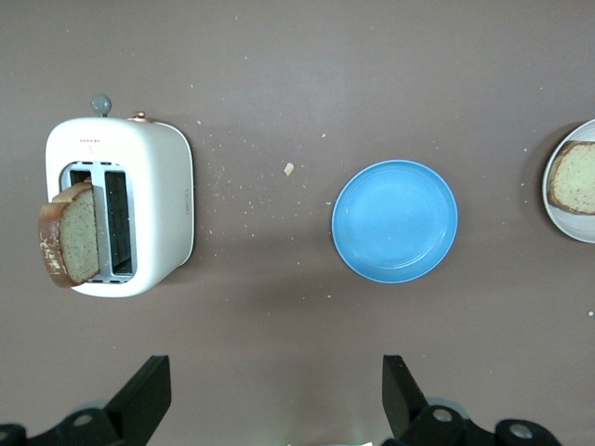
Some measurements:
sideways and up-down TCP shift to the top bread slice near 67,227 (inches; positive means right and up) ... [-9.3, 1.7]
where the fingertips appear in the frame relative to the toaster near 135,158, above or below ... below
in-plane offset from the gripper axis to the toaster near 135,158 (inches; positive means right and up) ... [-7.2, 4.7]
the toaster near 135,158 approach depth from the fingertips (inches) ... 10.4
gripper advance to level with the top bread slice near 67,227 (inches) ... 8.6
